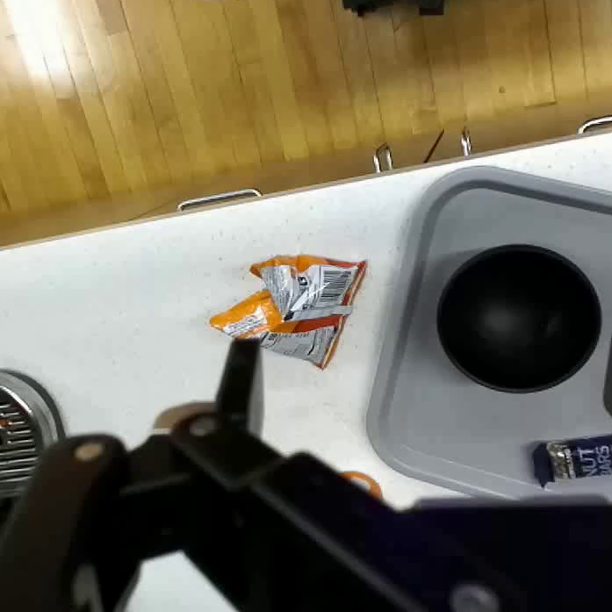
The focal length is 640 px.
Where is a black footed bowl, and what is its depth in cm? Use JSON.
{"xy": [519, 317], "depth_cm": 54.7}
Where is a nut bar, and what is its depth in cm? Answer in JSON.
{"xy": [586, 457], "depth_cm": 56.6}
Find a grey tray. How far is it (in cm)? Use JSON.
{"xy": [401, 375], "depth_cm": 60.5}
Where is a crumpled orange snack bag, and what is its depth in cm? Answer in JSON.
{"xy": [296, 304], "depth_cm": 55.2}
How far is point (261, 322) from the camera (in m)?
0.564
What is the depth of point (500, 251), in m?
0.483
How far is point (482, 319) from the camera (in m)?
0.547
